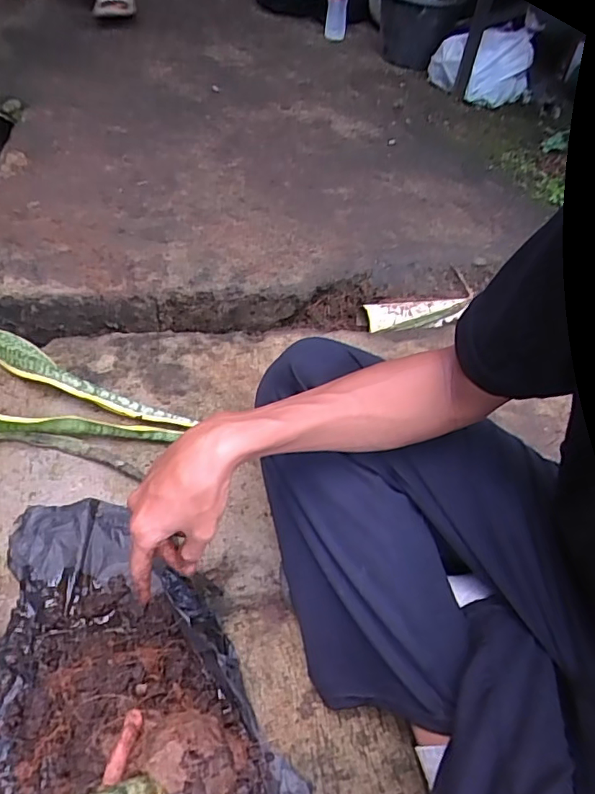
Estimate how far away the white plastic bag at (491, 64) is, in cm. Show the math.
Endpoints: (427, 68), (530, 68)
Actual span ≈ 26.7 cm
Apparent span = 530 - 427 = 103 px
Focal length ≈ 540 px
Depth = focal length · actual span / apparent span = 540 · 26.7 / 103 = 140.0 cm
